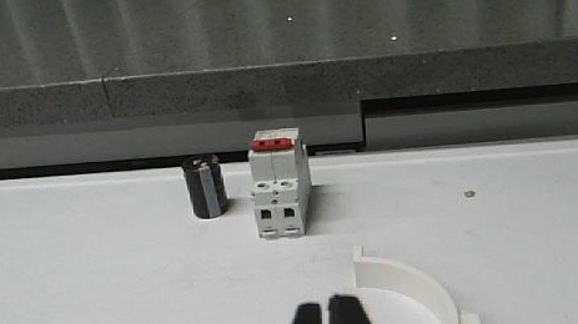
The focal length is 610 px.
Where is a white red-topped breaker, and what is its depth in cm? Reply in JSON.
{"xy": [277, 186], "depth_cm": 45.4}
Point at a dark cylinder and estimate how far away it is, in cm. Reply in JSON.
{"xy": [204, 188], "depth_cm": 49.5}
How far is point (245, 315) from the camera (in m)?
0.395
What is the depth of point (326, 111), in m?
0.572
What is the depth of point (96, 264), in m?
0.466
